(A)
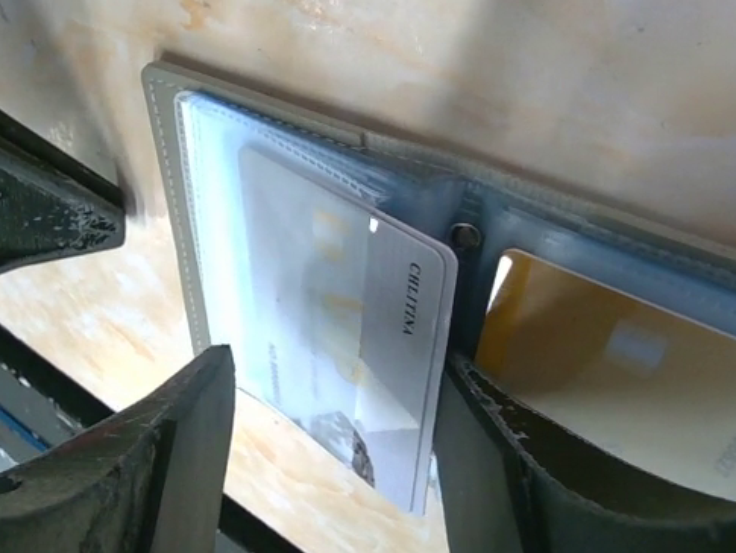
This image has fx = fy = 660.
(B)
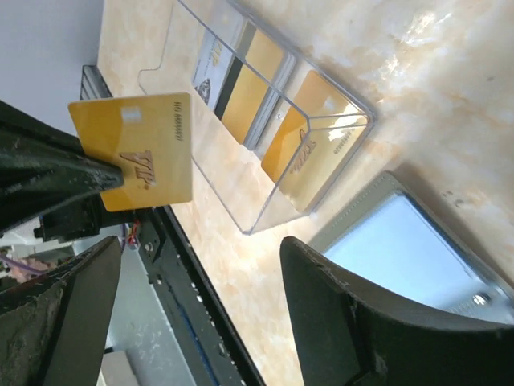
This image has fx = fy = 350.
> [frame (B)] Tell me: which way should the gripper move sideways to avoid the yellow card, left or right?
right
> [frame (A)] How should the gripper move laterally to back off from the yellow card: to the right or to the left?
left
